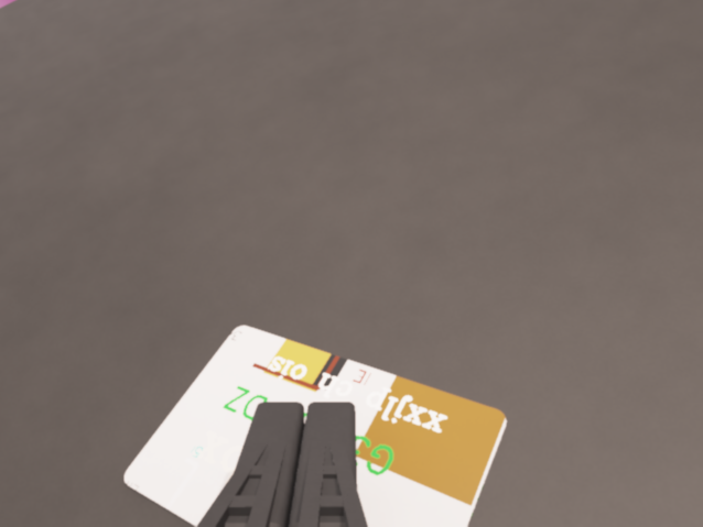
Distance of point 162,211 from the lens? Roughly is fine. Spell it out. Twenty-three centimetres
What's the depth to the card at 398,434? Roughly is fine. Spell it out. Fourteen centimetres
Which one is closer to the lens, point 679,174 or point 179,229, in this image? Point 679,174
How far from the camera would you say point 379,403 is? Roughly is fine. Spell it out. Fourteen centimetres
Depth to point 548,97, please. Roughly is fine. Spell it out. Twenty-two centimetres
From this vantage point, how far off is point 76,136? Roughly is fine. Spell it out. Thirty centimetres
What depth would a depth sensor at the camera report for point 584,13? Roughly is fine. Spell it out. Twenty-six centimetres
